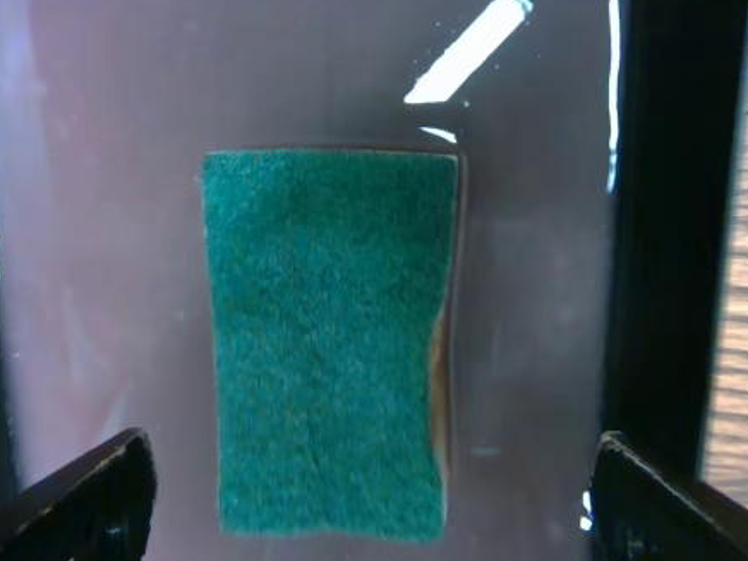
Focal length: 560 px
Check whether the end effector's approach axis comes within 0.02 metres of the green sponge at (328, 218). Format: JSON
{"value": false}
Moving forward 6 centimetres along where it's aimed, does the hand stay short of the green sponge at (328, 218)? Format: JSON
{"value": false}
